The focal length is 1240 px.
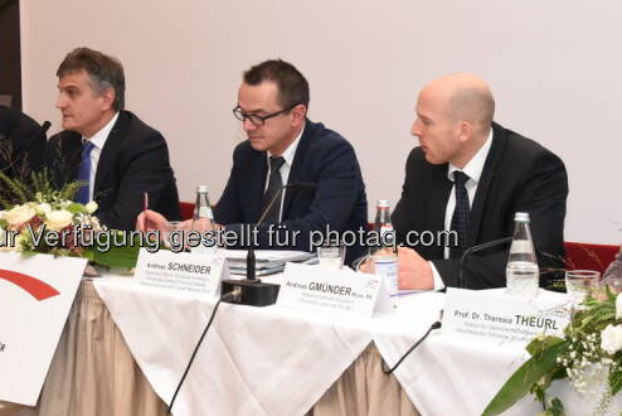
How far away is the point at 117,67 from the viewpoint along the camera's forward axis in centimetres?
415

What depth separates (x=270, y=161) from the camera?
3.75m

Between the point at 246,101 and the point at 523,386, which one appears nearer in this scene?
the point at 523,386

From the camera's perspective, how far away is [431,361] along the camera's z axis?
232 cm

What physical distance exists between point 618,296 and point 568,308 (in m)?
0.14

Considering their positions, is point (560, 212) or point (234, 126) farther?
point (234, 126)

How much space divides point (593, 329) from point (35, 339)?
1394mm

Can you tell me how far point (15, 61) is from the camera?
8327mm

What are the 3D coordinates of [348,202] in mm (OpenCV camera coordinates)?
(107, -17, 3619)

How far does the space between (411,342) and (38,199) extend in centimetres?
121

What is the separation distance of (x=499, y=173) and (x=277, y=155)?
0.80m

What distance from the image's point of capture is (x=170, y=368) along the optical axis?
109 inches

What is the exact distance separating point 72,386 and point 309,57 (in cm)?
234

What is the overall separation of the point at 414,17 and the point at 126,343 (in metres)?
2.24

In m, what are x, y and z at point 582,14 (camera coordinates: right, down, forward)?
(0.91, -0.65, 4.21)

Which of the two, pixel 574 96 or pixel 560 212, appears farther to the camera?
pixel 574 96

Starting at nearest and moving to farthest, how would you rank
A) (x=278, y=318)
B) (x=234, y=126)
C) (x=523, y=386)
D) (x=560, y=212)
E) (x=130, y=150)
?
(x=523, y=386) → (x=278, y=318) → (x=560, y=212) → (x=130, y=150) → (x=234, y=126)

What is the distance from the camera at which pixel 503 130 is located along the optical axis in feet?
10.7

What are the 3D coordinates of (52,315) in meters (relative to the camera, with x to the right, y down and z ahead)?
(-0.61, 0.25, 2.91)

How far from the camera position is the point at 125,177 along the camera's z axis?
403cm

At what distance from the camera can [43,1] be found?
6.01 m

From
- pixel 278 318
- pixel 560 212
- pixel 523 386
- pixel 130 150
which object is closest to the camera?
pixel 523 386

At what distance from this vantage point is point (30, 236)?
3027 mm
